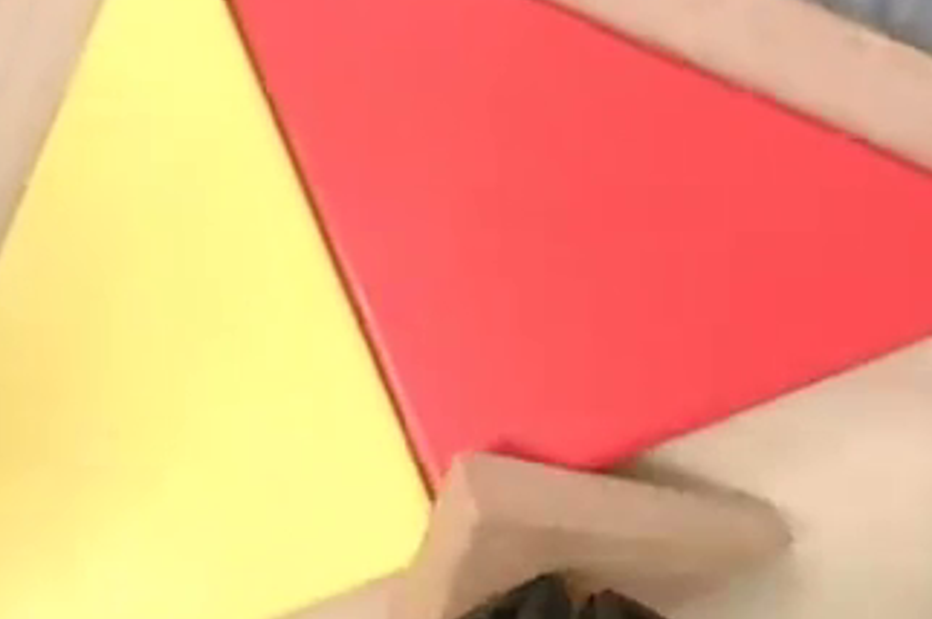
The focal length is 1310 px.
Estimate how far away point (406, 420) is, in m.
0.132
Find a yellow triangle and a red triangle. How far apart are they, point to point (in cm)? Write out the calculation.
Yellow triangle: at (163, 461), depth ≈ 13.0 cm
Red triangle: at (600, 250), depth ≈ 13.1 cm
Offset across the image ≈ 4.8 cm
Depth offset = 13.1 − 13.0 = 0.1 cm
Straight-line distance = √(offset across the image² + depth offset²) = √(4.8² + 0.1²) = 4.8 cm
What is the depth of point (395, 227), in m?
0.130
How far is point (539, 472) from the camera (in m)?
0.128
